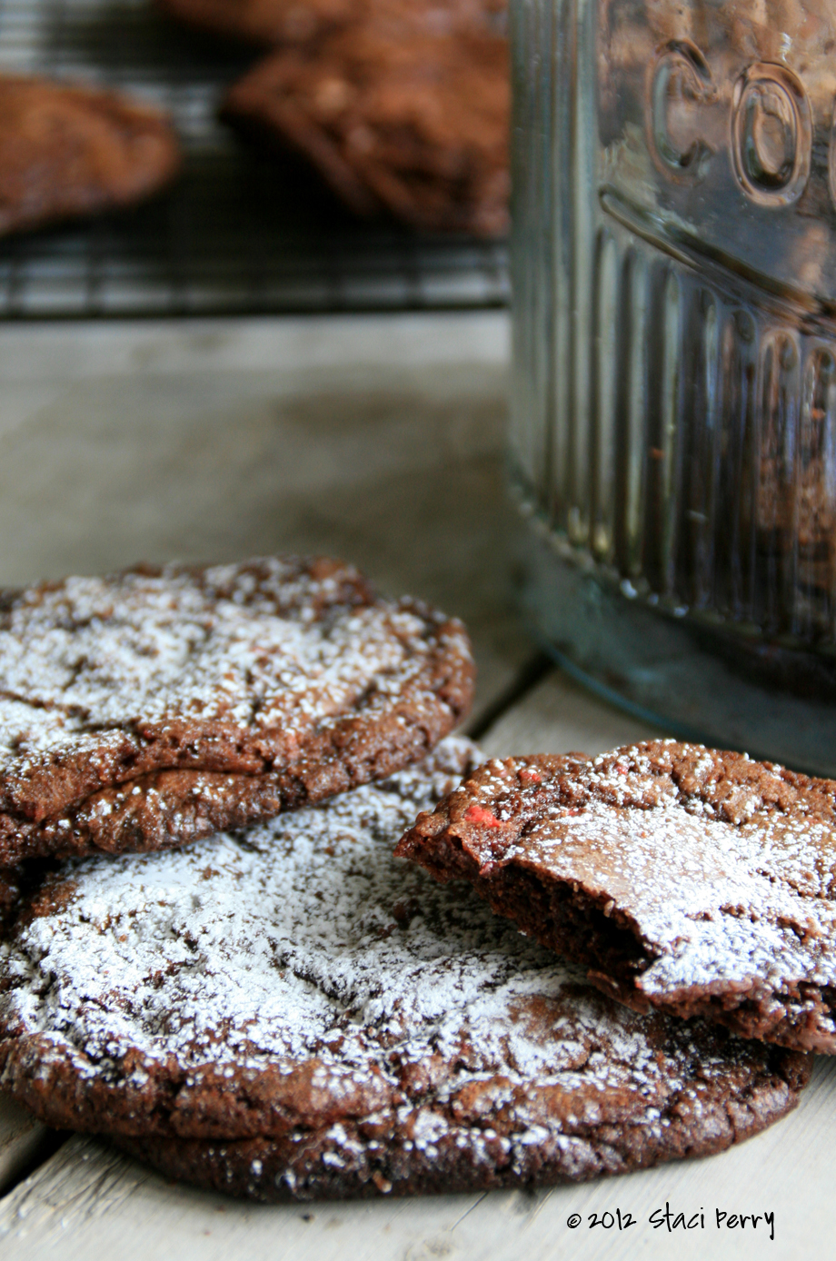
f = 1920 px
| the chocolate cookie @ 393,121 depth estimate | 53.1 centimetres |
